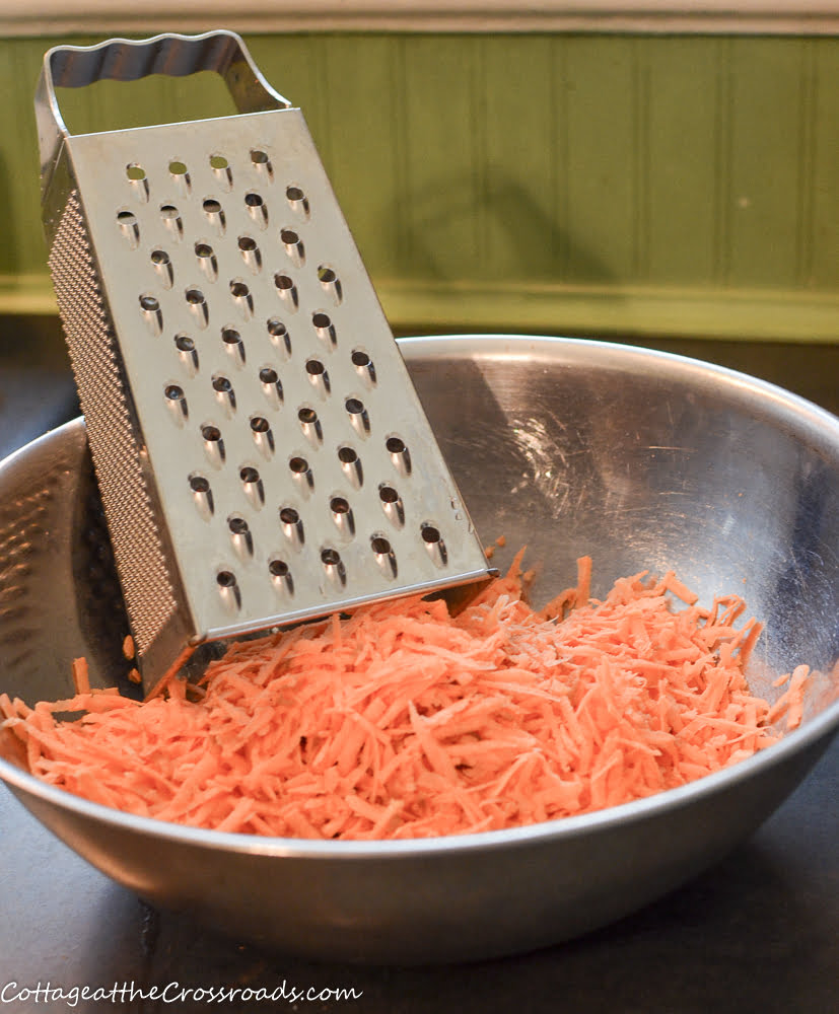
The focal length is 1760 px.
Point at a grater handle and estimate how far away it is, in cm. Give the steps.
Pixel: (140, 67)
Opposite edges: (37, 95), (250, 59)
Span in pixels = sqrt((250 - 37)**2 + (95 - 59)**2) = 216 px
Actual span ~ 8.1 cm
Distance = focal length * actual span / span in pixels = 1760 * 8.1 / 216 = 66.0 cm
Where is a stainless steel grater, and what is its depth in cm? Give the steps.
Pixel: (233, 366)
Opposite edges: (127, 42), (320, 614)
Span in pixels = sqrt((320 - 127)**2 + (614 - 42)**2) = 604 px
Actual span ~ 21.3 cm
Distance = focal length * actual span / span in pixels = 1760 * 21.3 / 604 = 62.1 cm
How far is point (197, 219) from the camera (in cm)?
63.5
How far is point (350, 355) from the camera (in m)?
0.630
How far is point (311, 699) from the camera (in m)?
0.569
